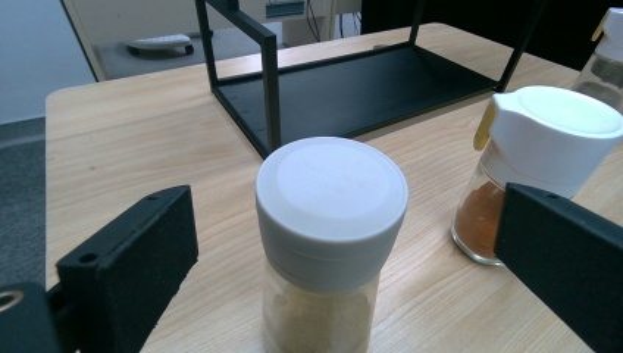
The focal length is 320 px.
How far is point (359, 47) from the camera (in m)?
0.675
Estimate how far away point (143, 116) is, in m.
0.452
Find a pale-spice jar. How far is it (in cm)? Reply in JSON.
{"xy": [331, 243], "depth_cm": 12.0}
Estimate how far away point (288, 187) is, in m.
0.138
